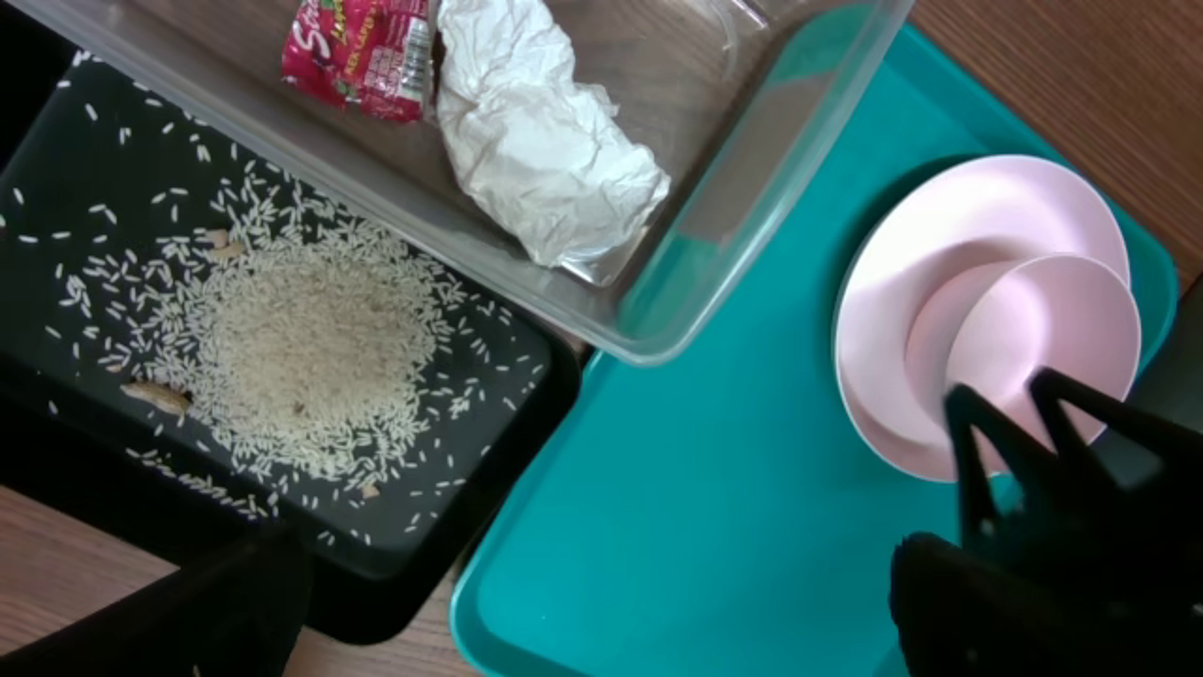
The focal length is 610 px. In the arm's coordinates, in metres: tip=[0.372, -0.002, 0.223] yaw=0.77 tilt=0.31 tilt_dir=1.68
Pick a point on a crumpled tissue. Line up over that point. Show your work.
Crumpled tissue: pixel (536, 132)
Going straight down, the gripper lands at: (517, 312)
Error right in the image ≈ 0.006 m
Error up in the image ≈ 0.084 m
Image right, in the arm's axes = (cos(yaw), sin(yaw)) = (cos(0.77), sin(0.77)) = (0.718, 0.696)
Image up, in the arm's axes = (-sin(yaw), cos(yaw)) = (-0.696, 0.718)
Move = error right × image right + error up × image up = 0.006 × (0.718, 0.696) + 0.084 × (-0.696, 0.718) = (-0.054, 0.064) m
New position = tip + move = (0.372, -0.002) + (-0.054, 0.064) = (0.318, 0.062) m
Distance to move = √((-0.054)² + 0.064²) = 0.084 m
Lined up already (within 0.02 m)? 0.084 ≥ 0.02, so no
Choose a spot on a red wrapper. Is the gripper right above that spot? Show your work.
Red wrapper: pixel (359, 47)
Going straight down, the gripper lands at: (517, 312)
Error right in the image ≈ -0.066 m
Error up in the image ≈ 0.118 m
Image right, in the arm's axes = (cos(yaw), sin(yaw)) = (cos(0.77), sin(0.77)) = (0.718, 0.696)
Image up, in the arm's axes = (-sin(yaw), cos(yaw)) = (-0.696, 0.718)
Move = error right × image right + error up × image up = -0.066 × (0.718, 0.696) + 0.118 × (-0.696, 0.718) = (-0.130, 0.039) m
New position = tip + move = (0.372, -0.002) + (-0.130, 0.039) = (0.242, 0.037) m
Distance to move = √((-0.130)² + 0.039²) = 0.136 m
Lined up (within 0.02 m)? 0.136 ≥ 0.02, so no
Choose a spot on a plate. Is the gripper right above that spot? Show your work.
Plate: pixel (884, 378)
Going straight down, the gripper lands at: (517, 312)
Error right in the image ≈ 0.208 m
Error up in the image ≈ -0.041 m
Image right, in the arm's axes = (cos(yaw), sin(yaw)) = (cos(0.77), sin(0.77)) = (0.718, 0.696)
Image up, in the arm's axes = (-sin(yaw), cos(yaw)) = (-0.696, 0.718)
Move = error right × image right + error up × image up = 0.208 × (0.718, 0.696) + (-0.041) × (-0.696, 0.718) = (0.178, 0.115) m
New position = tip + move = (0.372, -0.002) + (0.178, 0.115) = (0.550, 0.113) m
Distance to move = √(0.178² + 0.115²) = 0.212 m
Lined up (within 0.02 m)? 0.212 ≥ 0.02, so no
